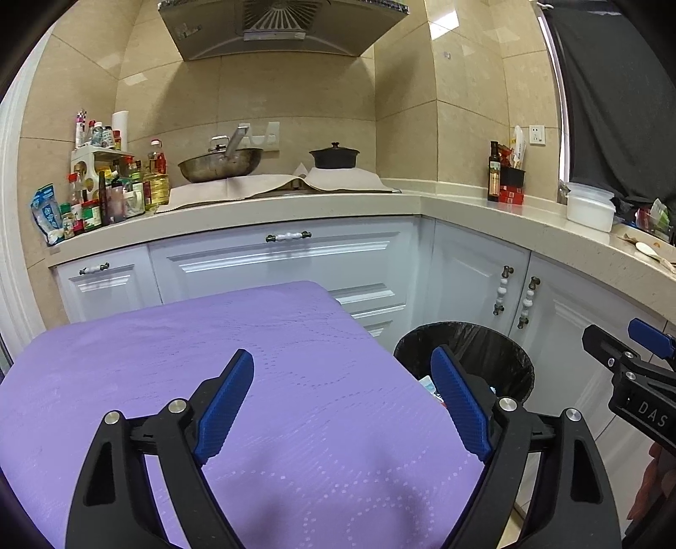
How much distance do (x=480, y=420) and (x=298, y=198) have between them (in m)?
0.628

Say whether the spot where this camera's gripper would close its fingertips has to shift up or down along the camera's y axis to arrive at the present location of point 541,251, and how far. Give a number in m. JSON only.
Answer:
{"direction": "up", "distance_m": 0.095}

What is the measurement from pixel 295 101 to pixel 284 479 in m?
1.310

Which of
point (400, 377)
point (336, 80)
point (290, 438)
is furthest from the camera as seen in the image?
point (336, 80)

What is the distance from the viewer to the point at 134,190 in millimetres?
579

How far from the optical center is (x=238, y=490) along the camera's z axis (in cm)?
15.3

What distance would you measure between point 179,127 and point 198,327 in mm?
1035

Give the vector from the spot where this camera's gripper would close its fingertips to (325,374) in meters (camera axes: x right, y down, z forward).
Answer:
(-0.020, 0.073, 0.165)

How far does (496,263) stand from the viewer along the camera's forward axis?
20.66 inches

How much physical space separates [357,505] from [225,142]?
100.9cm

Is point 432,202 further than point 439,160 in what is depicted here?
No

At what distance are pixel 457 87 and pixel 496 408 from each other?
3.545 ft

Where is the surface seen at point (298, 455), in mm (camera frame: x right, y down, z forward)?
(-39, 154, 194)

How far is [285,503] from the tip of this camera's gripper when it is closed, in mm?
148

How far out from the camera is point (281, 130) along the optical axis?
1.014 m

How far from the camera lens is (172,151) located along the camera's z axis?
0.875 metres

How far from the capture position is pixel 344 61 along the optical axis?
3.126ft

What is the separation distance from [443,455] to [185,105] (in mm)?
1401

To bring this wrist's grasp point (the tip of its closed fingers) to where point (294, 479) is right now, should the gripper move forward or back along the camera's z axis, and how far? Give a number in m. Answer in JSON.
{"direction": "forward", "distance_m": 0.040}

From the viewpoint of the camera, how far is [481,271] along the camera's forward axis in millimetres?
579

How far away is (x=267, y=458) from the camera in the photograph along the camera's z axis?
0.617 ft

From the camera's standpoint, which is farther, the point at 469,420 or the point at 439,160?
the point at 439,160

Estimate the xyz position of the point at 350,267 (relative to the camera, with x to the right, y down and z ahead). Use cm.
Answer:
(2.3, -4.9, 76.0)

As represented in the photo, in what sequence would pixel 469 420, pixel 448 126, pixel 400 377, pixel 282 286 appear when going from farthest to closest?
pixel 448 126, pixel 282 286, pixel 400 377, pixel 469 420

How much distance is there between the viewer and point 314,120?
104.4 centimetres

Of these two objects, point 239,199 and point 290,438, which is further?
point 239,199

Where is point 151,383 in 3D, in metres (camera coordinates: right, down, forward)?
(-0.247, 0.129, 0.251)
